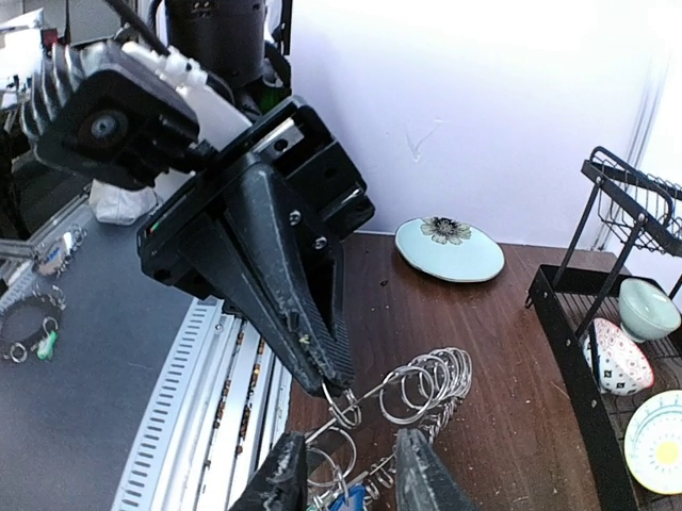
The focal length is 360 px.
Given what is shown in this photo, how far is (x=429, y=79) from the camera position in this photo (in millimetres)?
589

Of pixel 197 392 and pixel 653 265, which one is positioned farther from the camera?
pixel 653 265

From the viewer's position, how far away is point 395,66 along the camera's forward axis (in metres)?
0.58

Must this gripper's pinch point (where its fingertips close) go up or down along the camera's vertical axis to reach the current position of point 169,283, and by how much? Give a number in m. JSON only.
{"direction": "up", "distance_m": 0.041}

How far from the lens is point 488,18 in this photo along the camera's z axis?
0.52 metres

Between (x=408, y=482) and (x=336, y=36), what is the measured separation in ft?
2.11

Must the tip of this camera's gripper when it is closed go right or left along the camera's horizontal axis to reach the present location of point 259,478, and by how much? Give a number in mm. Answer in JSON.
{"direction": "left", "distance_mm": 21}

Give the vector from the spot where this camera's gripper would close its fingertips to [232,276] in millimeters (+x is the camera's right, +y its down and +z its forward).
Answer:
(-40, -46, 28)

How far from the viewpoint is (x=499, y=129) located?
62.9 centimetres

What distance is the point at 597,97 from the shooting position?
57.4 cm

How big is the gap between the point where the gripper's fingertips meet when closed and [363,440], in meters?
0.28

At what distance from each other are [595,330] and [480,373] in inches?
6.03

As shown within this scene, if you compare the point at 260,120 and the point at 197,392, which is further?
the point at 197,392

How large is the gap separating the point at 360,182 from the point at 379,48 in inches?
20.13

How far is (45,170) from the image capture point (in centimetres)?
267.6

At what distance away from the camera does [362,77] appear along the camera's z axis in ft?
1.94

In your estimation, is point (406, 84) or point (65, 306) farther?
point (406, 84)

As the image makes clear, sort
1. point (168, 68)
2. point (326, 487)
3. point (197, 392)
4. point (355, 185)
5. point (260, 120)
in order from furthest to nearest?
point (197, 392) > point (326, 487) > point (355, 185) > point (260, 120) > point (168, 68)

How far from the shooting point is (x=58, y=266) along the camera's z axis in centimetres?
49.3

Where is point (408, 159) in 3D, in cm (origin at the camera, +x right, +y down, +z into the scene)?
(11.9, -17.7, 66.7)

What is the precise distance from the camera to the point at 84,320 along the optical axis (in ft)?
1.37

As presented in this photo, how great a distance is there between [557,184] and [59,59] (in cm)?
82.4

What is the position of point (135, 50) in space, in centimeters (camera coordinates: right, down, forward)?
(-6.1, -5.8, 8.1)

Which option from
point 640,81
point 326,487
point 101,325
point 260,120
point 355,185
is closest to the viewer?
point 260,120

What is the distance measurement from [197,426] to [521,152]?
28.05 inches

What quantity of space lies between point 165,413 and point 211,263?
0.31 m

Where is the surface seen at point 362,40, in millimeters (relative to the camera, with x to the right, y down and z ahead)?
(29, -366, 554)
